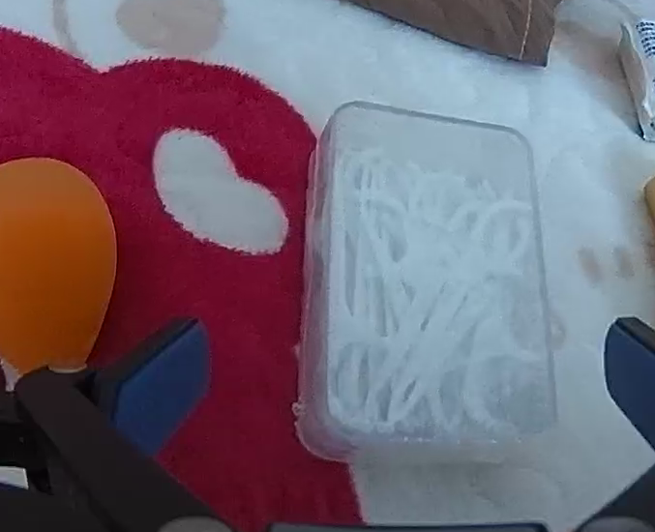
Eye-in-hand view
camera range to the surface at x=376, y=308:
17.0cm.
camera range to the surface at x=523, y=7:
22.4cm.
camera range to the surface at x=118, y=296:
18.0cm.
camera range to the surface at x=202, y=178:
19.8cm.
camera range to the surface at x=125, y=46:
20.6cm.
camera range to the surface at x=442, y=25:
22.8cm.
